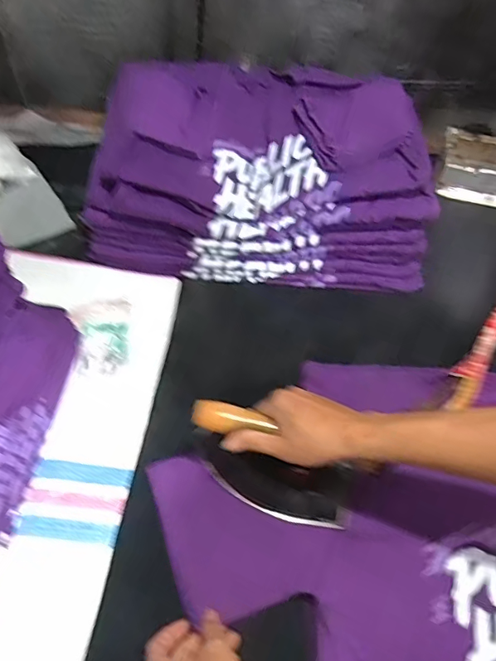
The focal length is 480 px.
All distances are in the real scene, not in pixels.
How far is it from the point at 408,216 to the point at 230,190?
0.900 ft

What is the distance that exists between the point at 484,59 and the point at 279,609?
1.40m

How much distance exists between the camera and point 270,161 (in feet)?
2.63

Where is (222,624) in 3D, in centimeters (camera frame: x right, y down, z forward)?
(-2.7, 31.2, 51.1)

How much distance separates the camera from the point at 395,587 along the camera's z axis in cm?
54.3

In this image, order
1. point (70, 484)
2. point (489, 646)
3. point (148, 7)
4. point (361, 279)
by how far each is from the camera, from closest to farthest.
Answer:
point (489, 646)
point (70, 484)
point (361, 279)
point (148, 7)

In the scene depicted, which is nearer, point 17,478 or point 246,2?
point 17,478

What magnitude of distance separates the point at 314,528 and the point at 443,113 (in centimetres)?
120.3

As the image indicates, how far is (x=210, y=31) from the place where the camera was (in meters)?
1.23

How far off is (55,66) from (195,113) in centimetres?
70.8

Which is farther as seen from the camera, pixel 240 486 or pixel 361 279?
pixel 361 279

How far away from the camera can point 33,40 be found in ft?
3.97

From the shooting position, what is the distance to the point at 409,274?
784 millimetres

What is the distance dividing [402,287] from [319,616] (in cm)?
50.4

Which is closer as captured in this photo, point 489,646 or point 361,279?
point 489,646

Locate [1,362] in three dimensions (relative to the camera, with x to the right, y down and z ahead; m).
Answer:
(-0.282, 0.036, 0.550)

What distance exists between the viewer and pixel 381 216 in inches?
28.47

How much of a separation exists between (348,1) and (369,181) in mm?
729

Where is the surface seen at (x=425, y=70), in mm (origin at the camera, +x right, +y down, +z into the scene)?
(496, -725, 1342)

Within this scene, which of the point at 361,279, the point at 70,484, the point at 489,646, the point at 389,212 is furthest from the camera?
the point at 361,279

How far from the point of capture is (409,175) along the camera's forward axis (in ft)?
2.29

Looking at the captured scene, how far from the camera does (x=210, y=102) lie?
2.645ft

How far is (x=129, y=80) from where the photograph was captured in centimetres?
77.4
